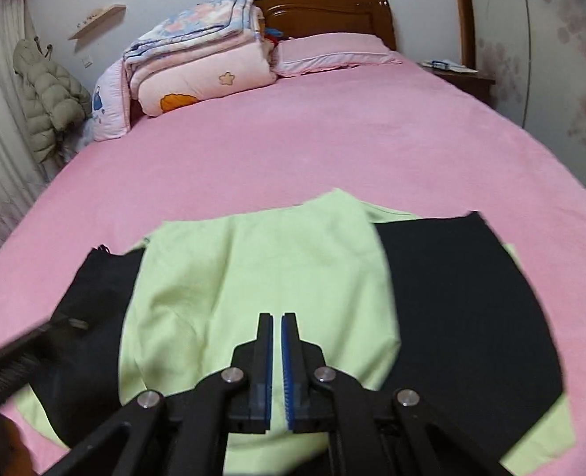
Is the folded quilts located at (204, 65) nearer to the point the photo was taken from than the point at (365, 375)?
No.
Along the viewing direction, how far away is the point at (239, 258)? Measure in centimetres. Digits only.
25.5
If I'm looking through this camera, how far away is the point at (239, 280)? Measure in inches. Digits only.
9.3
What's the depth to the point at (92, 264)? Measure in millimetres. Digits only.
315
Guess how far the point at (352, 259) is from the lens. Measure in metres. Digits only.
0.231
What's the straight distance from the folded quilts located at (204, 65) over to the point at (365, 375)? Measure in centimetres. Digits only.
117.0
